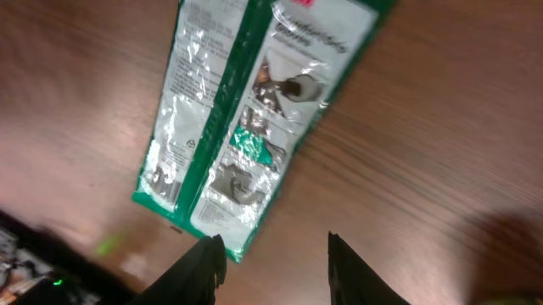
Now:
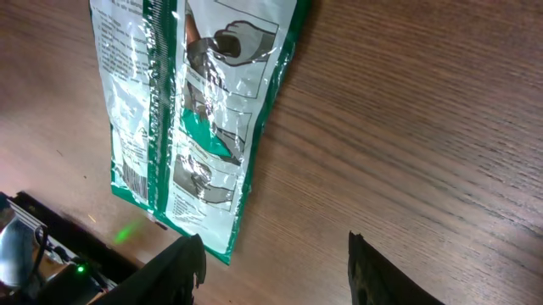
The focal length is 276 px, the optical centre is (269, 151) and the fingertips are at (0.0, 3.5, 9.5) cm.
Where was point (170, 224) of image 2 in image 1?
[189, 227]
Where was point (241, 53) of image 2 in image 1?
[301, 95]
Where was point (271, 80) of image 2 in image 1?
[315, 114]
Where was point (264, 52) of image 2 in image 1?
[317, 95]
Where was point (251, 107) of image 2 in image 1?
[298, 130]
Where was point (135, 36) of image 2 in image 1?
[213, 71]
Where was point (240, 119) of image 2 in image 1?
[289, 138]
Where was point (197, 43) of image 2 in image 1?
[267, 83]
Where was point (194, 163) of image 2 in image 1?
[237, 171]
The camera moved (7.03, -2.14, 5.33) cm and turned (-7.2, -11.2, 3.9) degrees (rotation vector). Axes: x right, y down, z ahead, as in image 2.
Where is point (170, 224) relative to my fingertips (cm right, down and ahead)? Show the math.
Match in image 1: (189, 227)
Lens distortion: small
Without the rotation = (189, 227) rotated by (7.2, 11.2, -3.9) degrees = (250, 192)
Shift in x = 250 - 170 = 80 px
Pixels from centre = 250 - 269 = -19 px
Depth = (focal length * move right - pixels from centre * move ahead) / shift = (276 * 7.03 - (-19) * 5.33) / 80 = (1940.28 - (-101.27)) / 80 = 2041.55 / 80 = 25.5 cm
Right of the camera = (x - centre x) * depth / focal length = (170 - 269) * 25.5 / 276 = -9.1 cm
Down from the camera = (y - centre y) * depth / focal length = (224 - 151) * 25.5 / 276 = 6.7 cm
Offset = (right, down, depth) - fingertips = (-9.1, 6.7, 25.5) - (0.0, 3.5, 9.5) = (-9.1, 3.2, 16.0) cm
Between the fingers? no
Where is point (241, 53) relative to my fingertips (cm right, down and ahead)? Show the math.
Match in image 1: (301, 95)
Lens distortion: small
Without the rotation = (301, 95) rotated by (7.2, 11.2, -3.9) degrees = (354, 50)
Shift in x = 354 - 241 = 113 px
Pixels from centre = 354 - 269 = 85 px
Depth = (focal length * move right - pixels from centre * move ahead) / shift = (276 * 7.03 - 85 * 5.33) / 113 = (1940.28 - 453.05) / 113 = 1487.23 / 113 = 13.2 cm
Right of the camera = (x - centre x) * depth / focal length = (241 - 269) * 13.2 / 276 = -1.3 cm
Down from the camera = (y - centre y) * depth / focal length = (53 - 151) * 13.2 / 276 = -4.7 cm
Offset = (right, down, depth) - fingertips = (-1.3, -4.7, 13.2) - (0.0, 3.5, 9.5) = (-1.3, -8.2, 3.7) cm
Between the fingers? no
